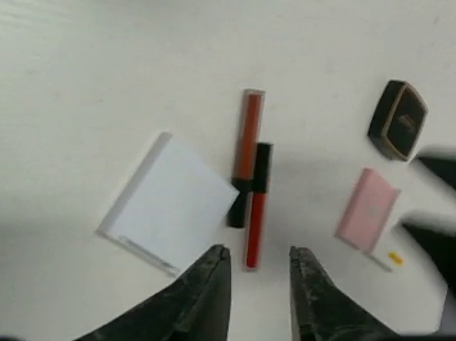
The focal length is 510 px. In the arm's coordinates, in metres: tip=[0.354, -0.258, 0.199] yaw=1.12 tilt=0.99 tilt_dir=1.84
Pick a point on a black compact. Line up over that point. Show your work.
Black compact: at (397, 119)
Where the gripper would land: (13, 165)
Gap right in the picture ≈ 0.344 m
Gap up in the picture ≈ -0.011 m (as if seen from straight overhead; perspective puts the point's pixel above the landing spot)
Picture right, in the arm's axes = (cos(yaw), sin(yaw)) = (cos(1.12), sin(1.12)) = (0.436, 0.900)
Picture up, in the arm's axes = (-sin(yaw), cos(yaw)) = (-0.900, 0.436)
Move = gap right × picture right + gap up × picture up = 0.344 × (0.436, 0.900) + (-0.011) × (-0.900, 0.436) = (0.160, 0.305) m
Target = tip + move = (0.354, -0.258) + (0.160, 0.305) = (0.514, 0.047) m
Distance to move = √(0.160² + 0.305²) = 0.344 m
Already lined up (within 0.02 m)? 0.344 ≥ 0.02, so no
